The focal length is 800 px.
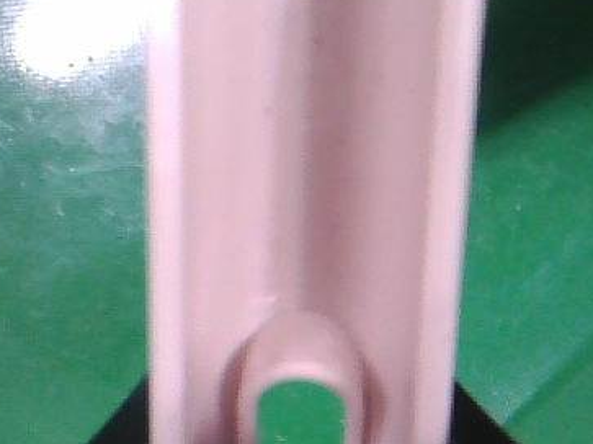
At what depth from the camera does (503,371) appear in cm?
21.2

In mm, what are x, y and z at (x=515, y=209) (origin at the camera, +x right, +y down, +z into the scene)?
(50, -3, 183)

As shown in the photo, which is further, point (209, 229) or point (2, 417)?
point (2, 417)

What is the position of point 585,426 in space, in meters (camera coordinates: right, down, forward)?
(0.079, 0.056, 0.223)

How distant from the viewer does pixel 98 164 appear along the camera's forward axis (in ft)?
0.601

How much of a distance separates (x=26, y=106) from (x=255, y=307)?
0.095 m

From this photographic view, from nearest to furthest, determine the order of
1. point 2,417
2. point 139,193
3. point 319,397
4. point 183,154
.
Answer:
1. point 183,154
2. point 139,193
3. point 319,397
4. point 2,417

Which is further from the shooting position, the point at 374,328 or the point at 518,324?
the point at 518,324

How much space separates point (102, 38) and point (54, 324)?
8.2 centimetres

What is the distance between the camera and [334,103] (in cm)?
10.8

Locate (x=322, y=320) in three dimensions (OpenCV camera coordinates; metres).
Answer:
(0.003, 0.013, 0.108)

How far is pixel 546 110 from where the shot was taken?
169 mm

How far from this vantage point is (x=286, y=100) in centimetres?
10.8

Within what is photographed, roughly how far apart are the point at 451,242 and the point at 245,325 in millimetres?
28

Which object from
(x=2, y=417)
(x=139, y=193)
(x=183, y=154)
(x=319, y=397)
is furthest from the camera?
(x=2, y=417)

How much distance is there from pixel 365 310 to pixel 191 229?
0.083 ft

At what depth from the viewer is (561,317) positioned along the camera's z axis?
201mm

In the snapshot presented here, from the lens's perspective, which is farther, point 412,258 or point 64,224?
point 64,224

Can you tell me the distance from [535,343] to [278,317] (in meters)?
0.119

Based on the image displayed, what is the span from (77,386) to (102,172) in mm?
70

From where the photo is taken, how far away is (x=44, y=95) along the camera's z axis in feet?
0.567

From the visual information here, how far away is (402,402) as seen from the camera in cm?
9.6

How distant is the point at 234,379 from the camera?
0.100 meters
